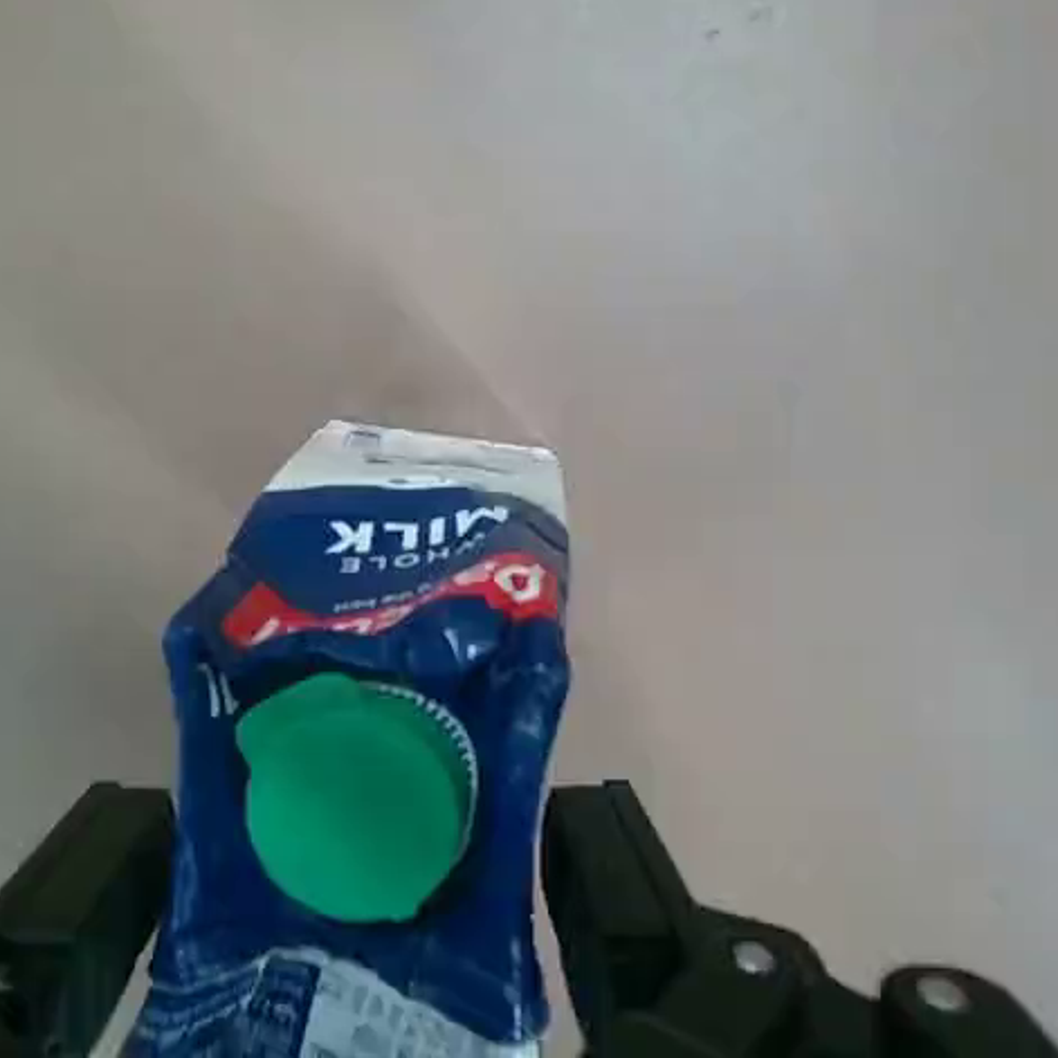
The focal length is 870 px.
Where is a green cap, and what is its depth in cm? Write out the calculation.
Pixel: (360, 771)
Endpoints: (356, 681), (356, 922)
Apparent size = 922 - 681 = 241 px
Actual size ≈ 3.4 cm
Depth = focal length · actual size / apparent size = 870 · 3.4 / 241 = 12.3 cm
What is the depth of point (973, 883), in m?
0.34
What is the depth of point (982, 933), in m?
0.34
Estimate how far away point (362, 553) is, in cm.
16.4
